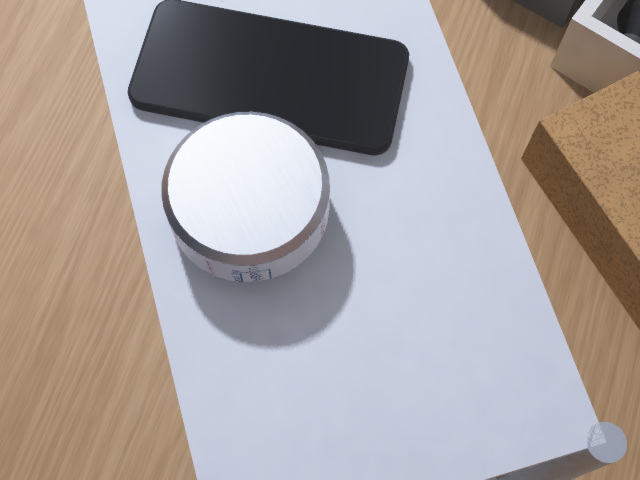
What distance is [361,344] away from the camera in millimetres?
453

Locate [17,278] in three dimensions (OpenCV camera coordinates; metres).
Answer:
(-0.255, 0.032, 0.752)

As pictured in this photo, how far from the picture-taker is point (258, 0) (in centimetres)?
52.8

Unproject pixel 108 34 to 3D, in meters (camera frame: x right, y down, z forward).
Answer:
(-0.123, -0.119, 0.519)

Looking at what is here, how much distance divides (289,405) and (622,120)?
0.429 meters

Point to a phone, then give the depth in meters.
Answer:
(271, 73), 0.500 meters

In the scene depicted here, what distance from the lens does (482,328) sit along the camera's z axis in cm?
45.7

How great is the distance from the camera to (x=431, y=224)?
477mm

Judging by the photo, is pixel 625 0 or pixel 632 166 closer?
pixel 632 166

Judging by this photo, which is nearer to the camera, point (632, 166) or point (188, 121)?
point (188, 121)

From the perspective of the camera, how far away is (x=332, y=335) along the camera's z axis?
0.455 meters

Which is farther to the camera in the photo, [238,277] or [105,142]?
[105,142]

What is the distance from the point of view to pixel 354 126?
19.24 inches

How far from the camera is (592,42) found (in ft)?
2.517

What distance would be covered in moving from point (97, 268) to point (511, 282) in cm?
40.9

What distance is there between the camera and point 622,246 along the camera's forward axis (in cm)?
70.0

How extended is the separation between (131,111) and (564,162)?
377 millimetres

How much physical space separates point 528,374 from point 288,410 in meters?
0.122
